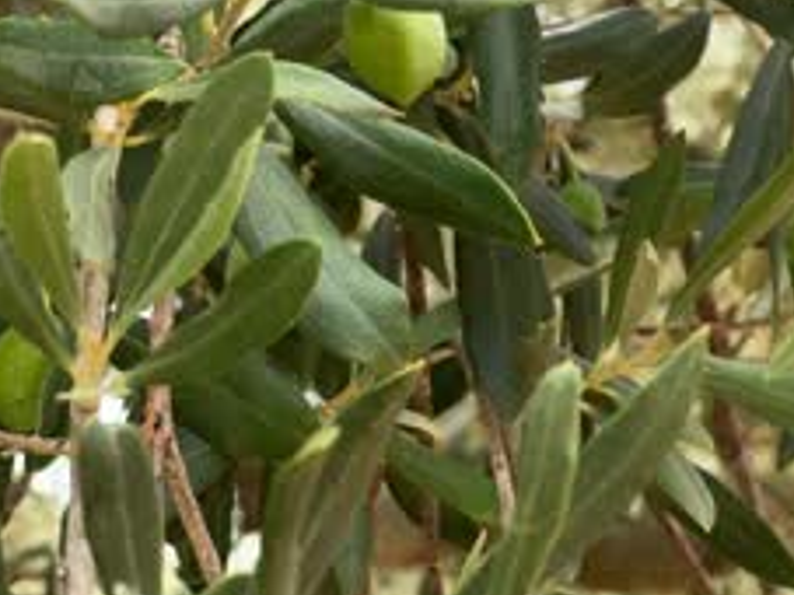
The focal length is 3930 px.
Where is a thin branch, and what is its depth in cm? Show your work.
Position in the image: (176, 456)
Edge pixels: (152, 309), (208, 582)
Apparent size = √((208 − 152)² + (582 − 309)²) = 279 px
Real size ≈ 4.6 cm
Distance = focal length × real size / apparent size = 3930 × 4.6 / 279 = 64.8 cm
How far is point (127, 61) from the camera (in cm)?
62.3
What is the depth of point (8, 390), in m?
0.670
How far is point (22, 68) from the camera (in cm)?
61.8
